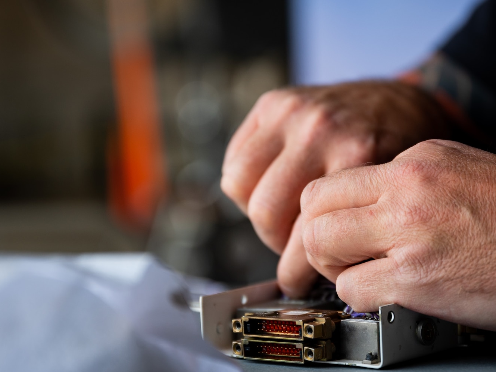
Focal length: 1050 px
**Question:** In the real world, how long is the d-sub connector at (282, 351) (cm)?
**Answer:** It comes to about 4 centimetres.

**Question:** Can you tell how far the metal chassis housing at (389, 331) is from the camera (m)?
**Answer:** Looks like 0.40 metres.

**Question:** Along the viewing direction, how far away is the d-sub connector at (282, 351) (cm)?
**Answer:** 42 centimetres.

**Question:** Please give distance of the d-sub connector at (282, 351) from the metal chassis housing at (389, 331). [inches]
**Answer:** It's about 2 inches.

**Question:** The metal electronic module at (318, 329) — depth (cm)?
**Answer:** 40 centimetres, roughly.

